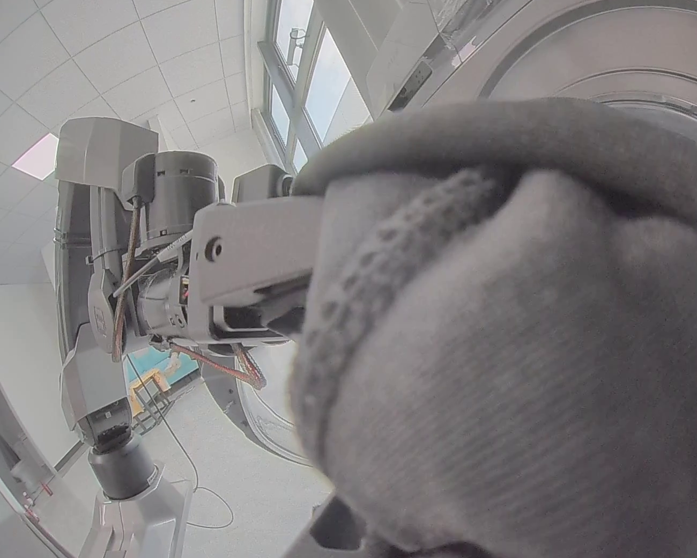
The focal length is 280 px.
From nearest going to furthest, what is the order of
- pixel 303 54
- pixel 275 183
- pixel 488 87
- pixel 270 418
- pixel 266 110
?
pixel 275 183 → pixel 488 87 → pixel 270 418 → pixel 303 54 → pixel 266 110

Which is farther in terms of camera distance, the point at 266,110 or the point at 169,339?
the point at 266,110

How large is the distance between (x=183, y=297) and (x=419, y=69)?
0.331 m

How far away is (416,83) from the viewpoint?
296 millimetres

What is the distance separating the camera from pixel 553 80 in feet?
0.520

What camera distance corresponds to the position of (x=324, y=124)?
2367 mm

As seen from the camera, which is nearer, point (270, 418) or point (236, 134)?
point (270, 418)

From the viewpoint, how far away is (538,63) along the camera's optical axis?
6.30 inches

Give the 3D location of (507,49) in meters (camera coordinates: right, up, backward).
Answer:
(0.123, 0.200, -0.172)

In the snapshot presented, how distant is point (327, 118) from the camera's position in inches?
88.98

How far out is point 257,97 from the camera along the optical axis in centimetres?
322.5

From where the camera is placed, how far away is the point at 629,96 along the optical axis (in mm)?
107

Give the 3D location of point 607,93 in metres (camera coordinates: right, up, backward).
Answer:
(0.175, 0.140, -0.123)

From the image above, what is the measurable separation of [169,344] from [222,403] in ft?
0.945

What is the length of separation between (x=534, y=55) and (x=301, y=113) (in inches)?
110.59

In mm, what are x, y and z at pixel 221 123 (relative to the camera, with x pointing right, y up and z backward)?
(-1725, 2022, -3332)

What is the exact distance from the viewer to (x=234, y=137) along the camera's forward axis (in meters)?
3.612

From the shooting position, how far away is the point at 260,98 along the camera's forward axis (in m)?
3.256

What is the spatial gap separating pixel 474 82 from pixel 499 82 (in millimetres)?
29

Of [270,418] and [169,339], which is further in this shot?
[270,418]

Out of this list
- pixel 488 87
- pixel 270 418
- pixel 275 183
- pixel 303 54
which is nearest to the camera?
pixel 275 183

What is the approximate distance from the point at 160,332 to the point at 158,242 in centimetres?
5.7

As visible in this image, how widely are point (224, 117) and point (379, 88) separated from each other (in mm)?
3792
